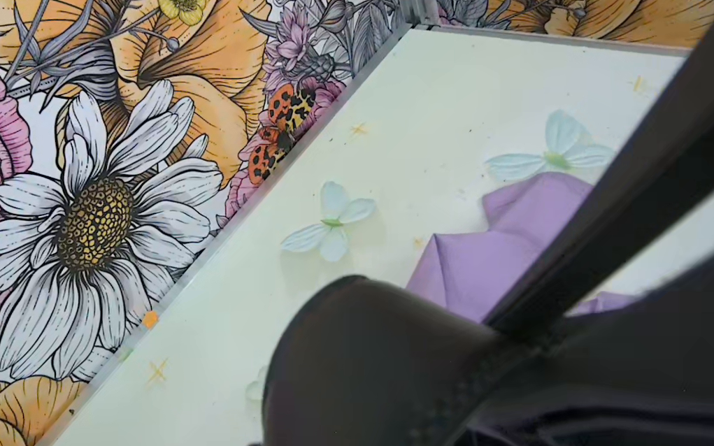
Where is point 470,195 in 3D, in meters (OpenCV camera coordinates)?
(0.117, -0.029, 0.532)

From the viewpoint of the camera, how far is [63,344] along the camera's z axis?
49.9cm

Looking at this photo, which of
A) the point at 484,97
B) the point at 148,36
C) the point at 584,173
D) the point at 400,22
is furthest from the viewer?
the point at 400,22

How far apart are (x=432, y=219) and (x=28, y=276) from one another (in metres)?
0.429

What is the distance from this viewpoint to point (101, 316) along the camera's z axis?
525 mm

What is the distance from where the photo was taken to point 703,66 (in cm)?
7.4

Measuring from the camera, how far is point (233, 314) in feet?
1.725

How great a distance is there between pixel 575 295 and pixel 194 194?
1.805ft

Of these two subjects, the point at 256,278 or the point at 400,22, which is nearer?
the point at 256,278

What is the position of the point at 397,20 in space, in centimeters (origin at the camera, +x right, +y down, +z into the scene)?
(6.1, -31.6, 78.9)

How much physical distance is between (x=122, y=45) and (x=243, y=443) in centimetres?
38.8

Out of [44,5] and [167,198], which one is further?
[167,198]

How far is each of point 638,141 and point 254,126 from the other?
22.82 inches

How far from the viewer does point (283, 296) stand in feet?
1.714

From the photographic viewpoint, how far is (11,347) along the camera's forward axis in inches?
17.73

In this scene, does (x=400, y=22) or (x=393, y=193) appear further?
(x=400, y=22)

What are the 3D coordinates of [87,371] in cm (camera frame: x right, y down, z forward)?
(-32.8, 16.9, 53.2)

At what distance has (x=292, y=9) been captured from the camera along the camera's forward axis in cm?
60.8

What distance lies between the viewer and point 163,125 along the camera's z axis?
0.510m

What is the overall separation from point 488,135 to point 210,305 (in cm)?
37.5

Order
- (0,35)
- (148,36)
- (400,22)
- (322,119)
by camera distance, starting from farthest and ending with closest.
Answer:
(400,22) > (322,119) > (148,36) > (0,35)

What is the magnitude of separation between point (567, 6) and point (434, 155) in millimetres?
284

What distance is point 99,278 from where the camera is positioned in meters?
0.507
